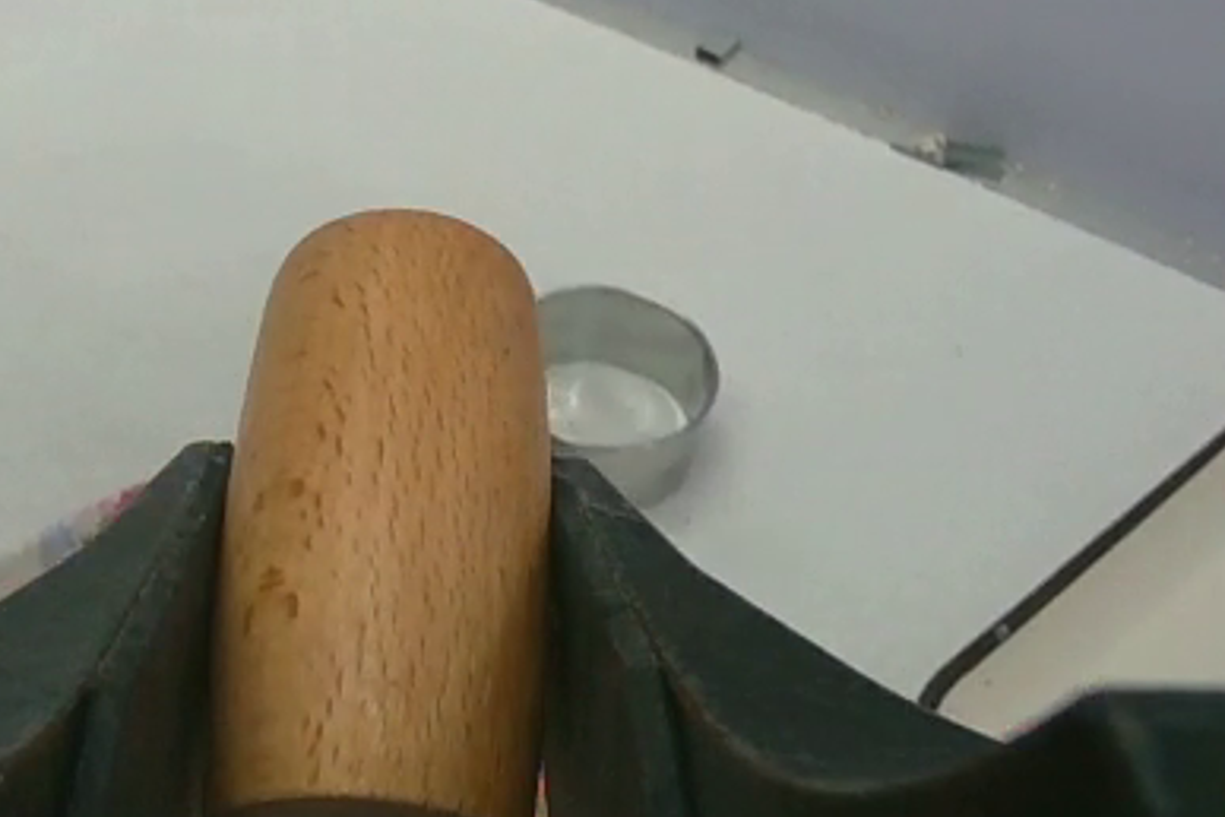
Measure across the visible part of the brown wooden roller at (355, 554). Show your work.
True size ≈ 2.8 cm
Edges: (222, 548), (538, 564)
Size in the image = √((538 − 222)² + (564 − 548)²) = 316 px
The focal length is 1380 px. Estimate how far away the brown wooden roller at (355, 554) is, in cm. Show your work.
Depth = focal length × true size ÷ size in the image = 1380 × 2.8 ÷ 316 = 12.2 cm
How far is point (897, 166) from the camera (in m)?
0.56
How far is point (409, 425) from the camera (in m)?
0.12
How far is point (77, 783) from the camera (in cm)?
7.8
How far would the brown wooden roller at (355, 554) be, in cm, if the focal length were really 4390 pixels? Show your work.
Depth = focal length × true size ÷ size in the image = 4390 × 2.8 ÷ 316 = 38.9 cm
